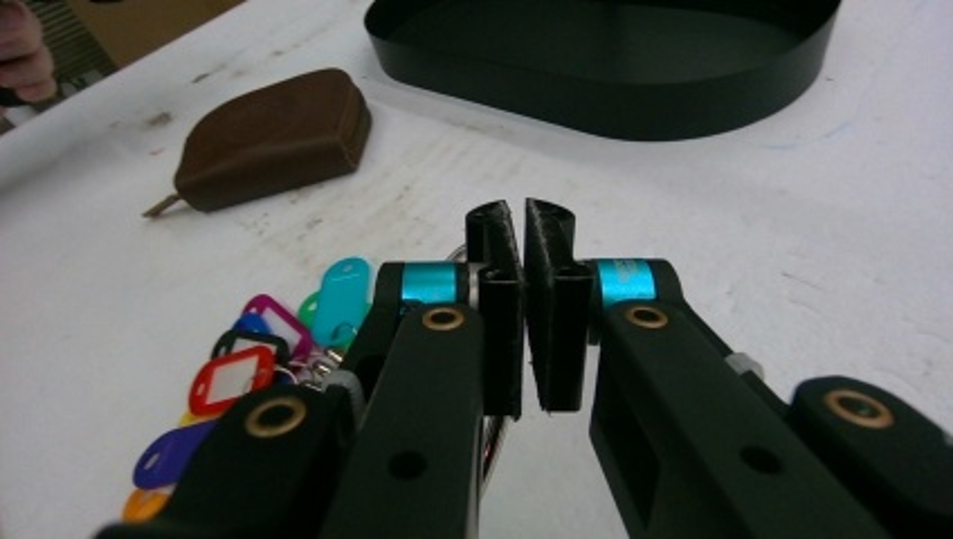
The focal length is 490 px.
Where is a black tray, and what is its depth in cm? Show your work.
Position in the image: (632, 70)
Endpoints: (385, 70), (817, 70)
Size in the image = 817 - 385 = 432 px
Actual size ~ 24.4 cm
Distance = focal length * actual size / size in the image = 490 * 24.4 / 432 = 27.7 cm
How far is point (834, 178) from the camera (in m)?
0.19
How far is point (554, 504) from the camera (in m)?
0.14
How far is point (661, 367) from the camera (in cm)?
6.4
